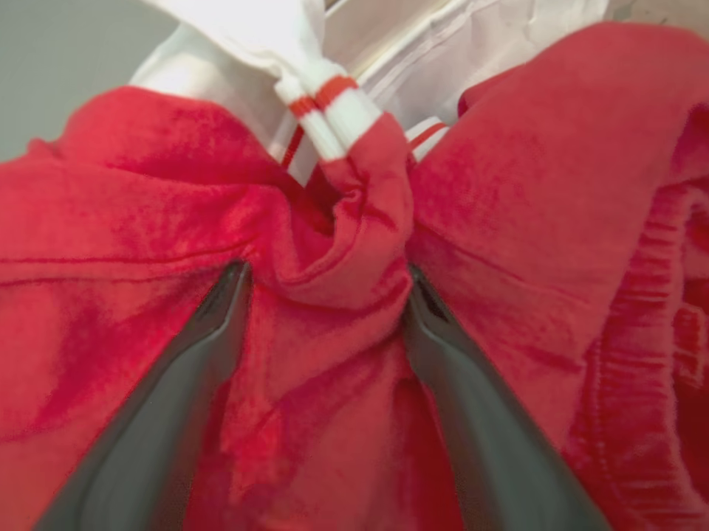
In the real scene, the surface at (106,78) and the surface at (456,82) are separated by 23 centimetres, point to point.
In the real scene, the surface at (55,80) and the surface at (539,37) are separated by 30 centimetres, point to point.
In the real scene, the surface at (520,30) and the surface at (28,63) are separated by 31 centimetres, point to point.
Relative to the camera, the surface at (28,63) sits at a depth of 22 centimetres.
